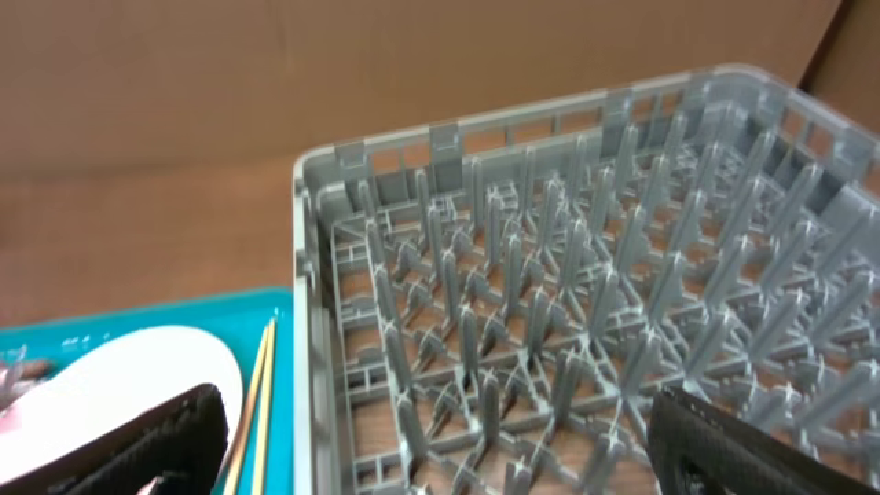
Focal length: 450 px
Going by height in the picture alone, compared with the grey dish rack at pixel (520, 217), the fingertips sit lower.
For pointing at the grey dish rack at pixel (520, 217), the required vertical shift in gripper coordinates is down.
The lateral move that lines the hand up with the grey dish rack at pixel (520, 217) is 3 inches right.
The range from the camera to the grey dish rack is 18 inches.
